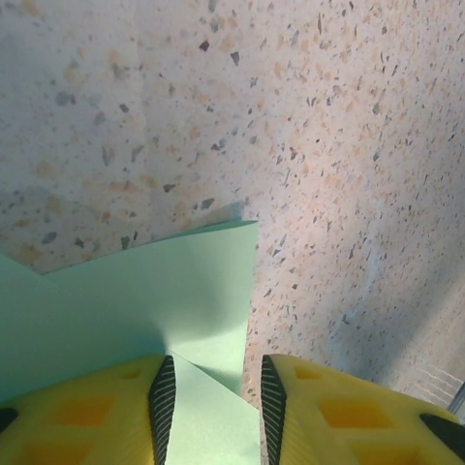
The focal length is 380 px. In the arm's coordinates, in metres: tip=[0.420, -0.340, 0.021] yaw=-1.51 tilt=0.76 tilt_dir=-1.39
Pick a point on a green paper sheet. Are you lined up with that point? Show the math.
Green paper sheet: pixel (184, 286)
Where the gripper would land, going straight down: (198, 356)
Gap right in the image ≈ -0.004 m
Gap up in the image ≈ 0.022 m
Image right, in the arm's axes = (cos(yaw), sin(yaw)) = (cos(-1.51), sin(-1.51)) = (0.061, -0.998)
Image up, in the arm's axes = (-sin(yaw), cos(yaw)) = (0.998, 0.061)
Move = gap right × image right + gap up × image up = -0.004 × (0.061, -0.998) + 0.022 × (0.998, 0.061) = (0.022, 0.005) m
Goal = tip + move = (0.420, -0.340) + (0.022, 0.005) = (0.442, -0.335) m
Length of the move = √(0.022² + 0.005²) = 0.023 m
Lined up (within 0.02 m)? 0.023 ≥ 0.02, so no
